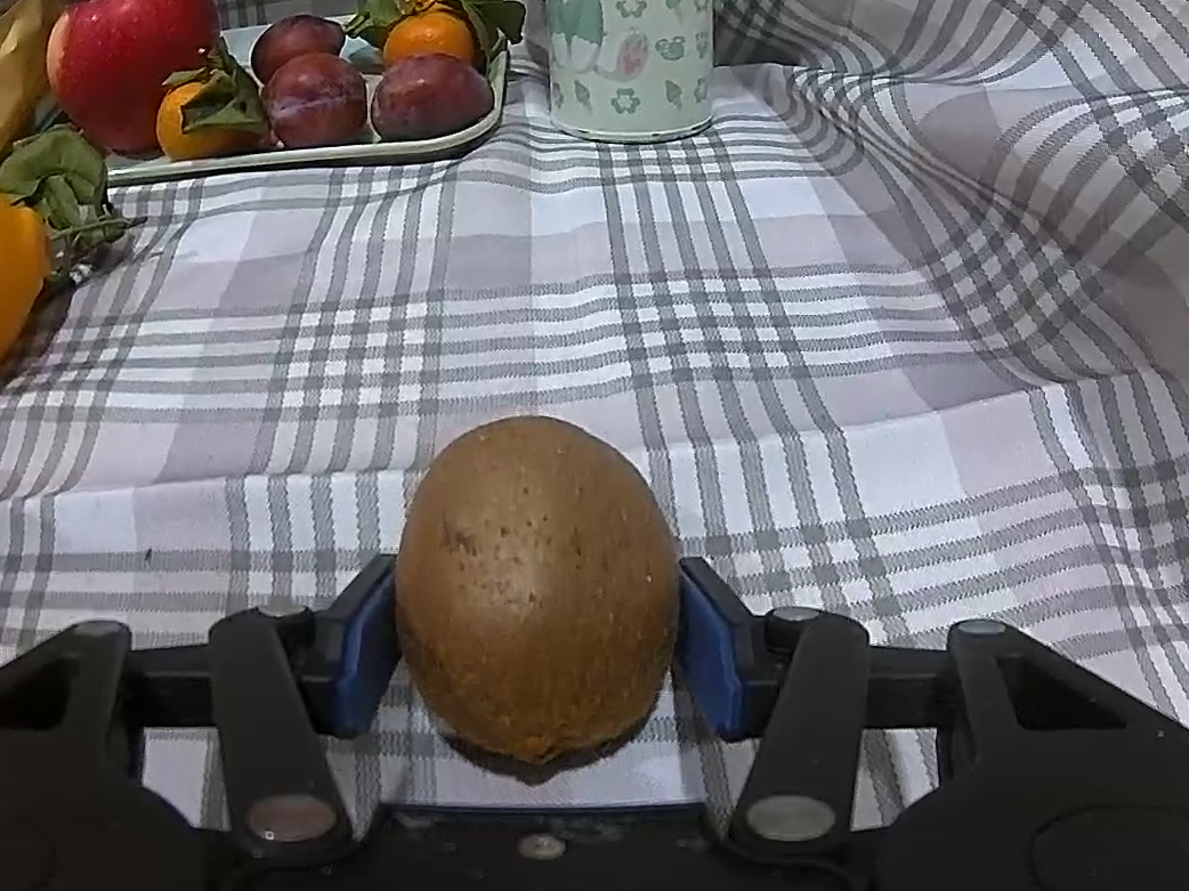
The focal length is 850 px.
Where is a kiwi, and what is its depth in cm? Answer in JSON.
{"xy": [539, 590], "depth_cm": 11.2}
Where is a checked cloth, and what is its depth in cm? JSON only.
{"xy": [870, 362], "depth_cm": 22.0}
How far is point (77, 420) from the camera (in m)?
0.219
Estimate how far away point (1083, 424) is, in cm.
18.5
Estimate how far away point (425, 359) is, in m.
0.230
